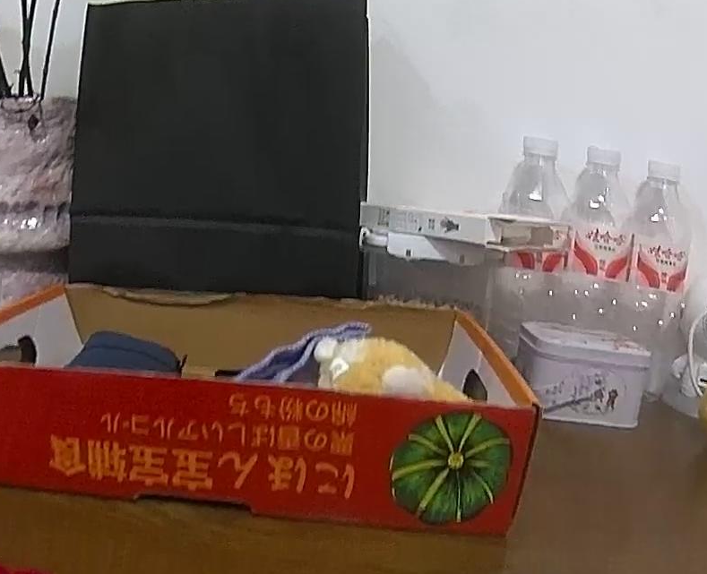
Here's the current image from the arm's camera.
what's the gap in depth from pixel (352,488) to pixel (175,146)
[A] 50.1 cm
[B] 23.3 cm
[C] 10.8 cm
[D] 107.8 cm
B
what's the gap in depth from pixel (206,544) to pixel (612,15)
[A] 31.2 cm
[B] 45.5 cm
A
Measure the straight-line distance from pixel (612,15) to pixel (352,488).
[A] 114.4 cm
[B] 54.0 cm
B
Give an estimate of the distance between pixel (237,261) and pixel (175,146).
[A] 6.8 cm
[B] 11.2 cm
B
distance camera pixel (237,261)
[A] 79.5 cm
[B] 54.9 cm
B
